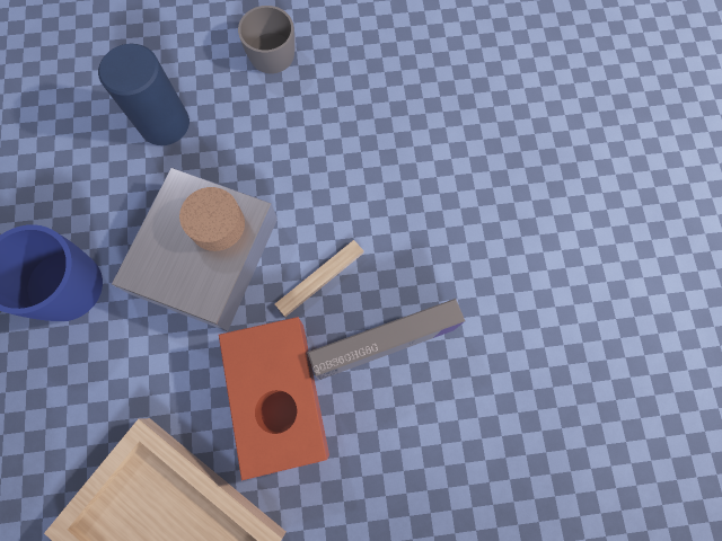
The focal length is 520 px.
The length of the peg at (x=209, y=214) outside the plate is 1.6 cm.
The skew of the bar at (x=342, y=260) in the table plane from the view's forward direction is 47 degrees.
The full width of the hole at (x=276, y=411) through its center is 2.1 cm.
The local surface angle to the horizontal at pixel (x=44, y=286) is 0 degrees.
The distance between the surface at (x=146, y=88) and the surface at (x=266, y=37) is 10.5 cm.
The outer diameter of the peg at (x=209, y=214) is 3.1 cm.
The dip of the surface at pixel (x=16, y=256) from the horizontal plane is 87 degrees.
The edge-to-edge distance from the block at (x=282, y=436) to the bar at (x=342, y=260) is 0.7 cm.
